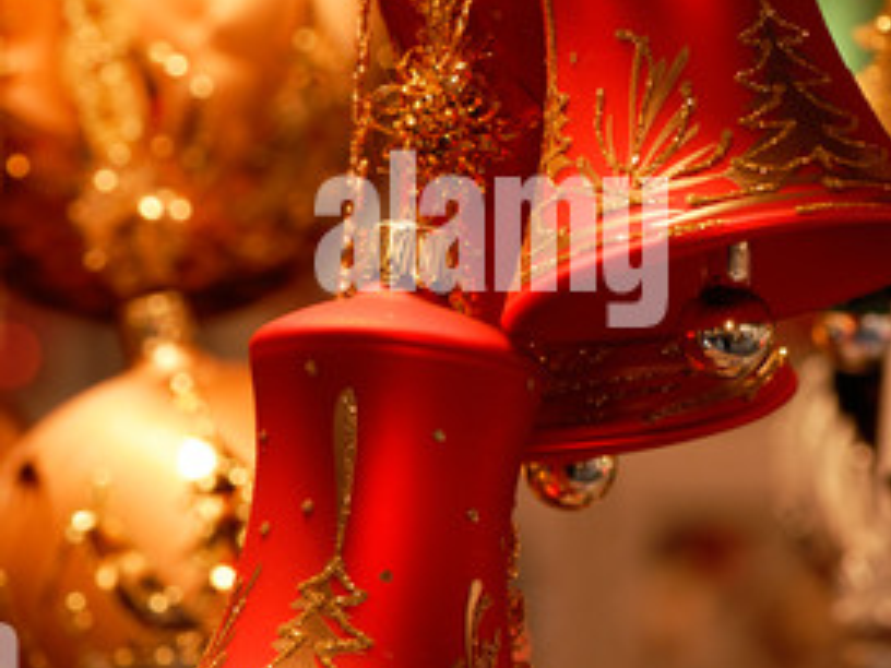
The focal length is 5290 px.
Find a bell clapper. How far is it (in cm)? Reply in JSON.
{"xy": [732, 322], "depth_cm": 68.6}
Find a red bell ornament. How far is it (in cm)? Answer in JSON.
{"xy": [696, 80], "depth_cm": 69.5}
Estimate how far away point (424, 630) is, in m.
0.70
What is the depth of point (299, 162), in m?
0.94
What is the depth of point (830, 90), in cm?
69.9
